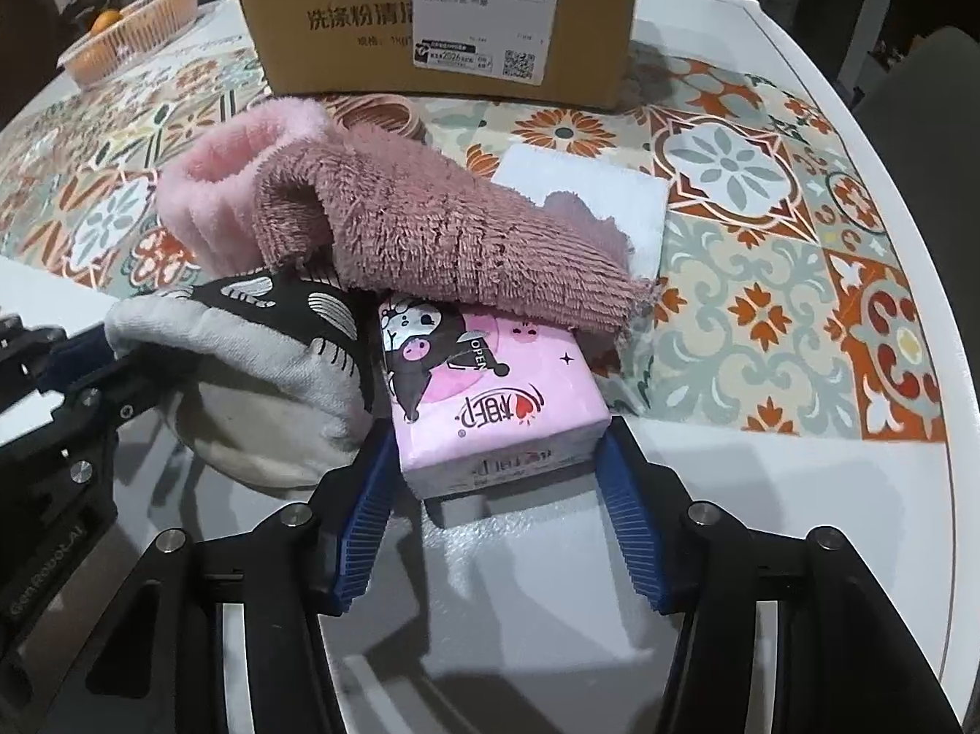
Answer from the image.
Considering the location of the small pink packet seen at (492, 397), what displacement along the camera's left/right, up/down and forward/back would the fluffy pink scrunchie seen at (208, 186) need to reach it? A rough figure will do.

right 10 cm, then down 6 cm, then back 3 cm

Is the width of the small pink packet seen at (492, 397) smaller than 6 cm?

yes

